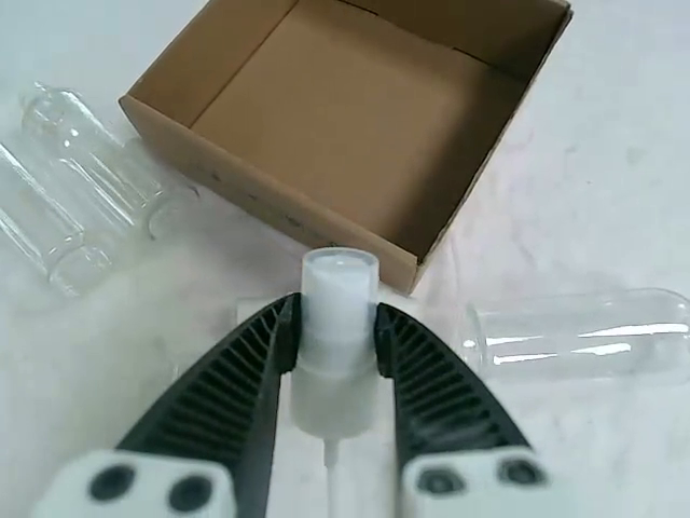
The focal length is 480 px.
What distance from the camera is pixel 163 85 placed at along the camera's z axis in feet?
0.85

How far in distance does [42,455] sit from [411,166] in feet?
0.77

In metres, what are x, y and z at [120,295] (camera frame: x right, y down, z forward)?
(-0.122, 0.019, 0.253)

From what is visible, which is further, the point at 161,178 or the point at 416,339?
the point at 161,178

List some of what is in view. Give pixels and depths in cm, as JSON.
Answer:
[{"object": "cardboard box", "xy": [356, 119], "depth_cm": 29.8}]

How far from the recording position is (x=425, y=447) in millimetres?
85

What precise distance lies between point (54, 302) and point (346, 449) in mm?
167

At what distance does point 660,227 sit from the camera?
26.8cm

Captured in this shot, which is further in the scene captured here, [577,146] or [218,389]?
[577,146]

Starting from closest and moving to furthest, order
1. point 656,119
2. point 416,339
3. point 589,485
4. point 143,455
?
point 143,455, point 416,339, point 589,485, point 656,119

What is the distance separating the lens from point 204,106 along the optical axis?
29.6 cm

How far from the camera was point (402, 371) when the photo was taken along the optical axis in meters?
0.11

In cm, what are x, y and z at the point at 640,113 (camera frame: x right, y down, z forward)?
(17.6, -8.9, 30.0)

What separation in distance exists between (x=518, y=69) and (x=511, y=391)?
19.1 centimetres

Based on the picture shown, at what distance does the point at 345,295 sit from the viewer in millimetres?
131

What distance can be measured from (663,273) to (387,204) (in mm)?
150

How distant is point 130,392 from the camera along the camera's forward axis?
234mm

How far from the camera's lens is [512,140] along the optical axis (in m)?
0.29
